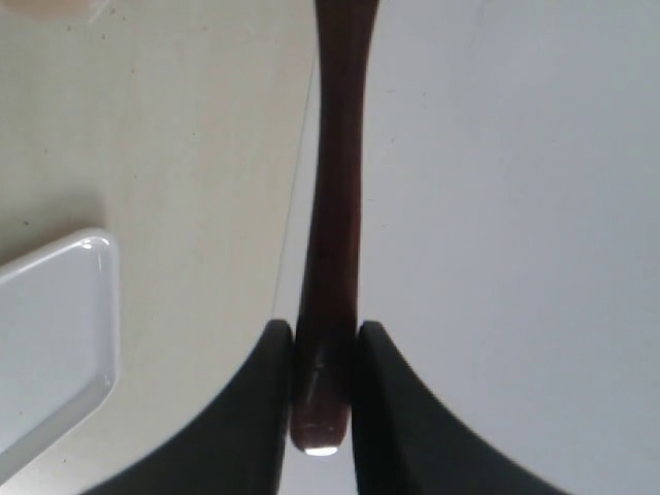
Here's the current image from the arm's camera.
Q: I want to know how far pixel (105, 186) is from the camera. Use inches. Digits only.
A: 13.7
Q: Pixel (279, 425) is it farther from camera than pixel (69, 206)? (yes/no)
A: No.
Q: If you measured from the camera, how much farther would pixel (455, 123) be than pixel (315, 285) in inches? Digits only.
A: 14.1
Q: please estimate depth for pixel (310, 144)
Use inches. Digits only.
A: 22.5
Q: What's the depth of pixel (517, 159) in this frame in inches? Digits only.
A: 17.8
Q: What is the direct line distance between pixel (310, 144) and pixel (455, 123) in inches? Digits only.
A: 6.8
